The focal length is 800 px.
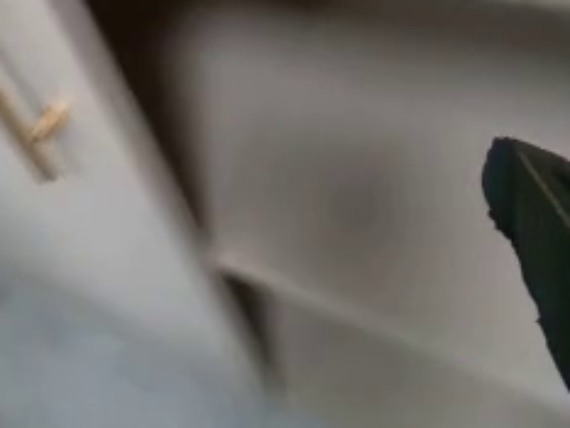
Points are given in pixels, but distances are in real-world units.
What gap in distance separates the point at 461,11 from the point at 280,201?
0.656ft

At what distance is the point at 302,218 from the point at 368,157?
6.3cm

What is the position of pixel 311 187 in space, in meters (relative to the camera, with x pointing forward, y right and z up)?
(0.550, 0.016, 0.018)

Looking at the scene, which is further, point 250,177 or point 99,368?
point 99,368

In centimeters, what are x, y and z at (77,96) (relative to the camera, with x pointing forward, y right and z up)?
(37.6, -10.0, 5.7)

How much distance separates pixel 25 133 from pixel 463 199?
0.910 ft

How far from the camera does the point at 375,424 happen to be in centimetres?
74.2

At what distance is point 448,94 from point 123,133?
0.26 m

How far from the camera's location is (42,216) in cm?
58.0

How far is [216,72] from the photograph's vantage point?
613mm

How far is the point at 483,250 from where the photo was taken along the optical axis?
51.2cm

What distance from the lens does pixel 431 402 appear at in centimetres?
74.0

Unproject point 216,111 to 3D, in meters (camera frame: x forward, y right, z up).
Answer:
(0.595, -0.051, 0.076)

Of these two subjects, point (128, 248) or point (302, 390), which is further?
point (302, 390)

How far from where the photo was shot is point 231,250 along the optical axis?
0.54 metres

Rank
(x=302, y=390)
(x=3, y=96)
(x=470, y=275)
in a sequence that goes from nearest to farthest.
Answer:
(x=3, y=96) → (x=470, y=275) → (x=302, y=390)

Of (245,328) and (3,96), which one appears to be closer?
(3,96)

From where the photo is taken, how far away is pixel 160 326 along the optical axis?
2.291 feet

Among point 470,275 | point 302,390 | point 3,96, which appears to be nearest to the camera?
point 3,96

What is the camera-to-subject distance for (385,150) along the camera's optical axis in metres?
0.56

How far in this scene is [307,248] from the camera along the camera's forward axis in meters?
0.53

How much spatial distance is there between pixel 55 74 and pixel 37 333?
0.69m

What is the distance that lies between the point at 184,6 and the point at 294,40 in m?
0.10
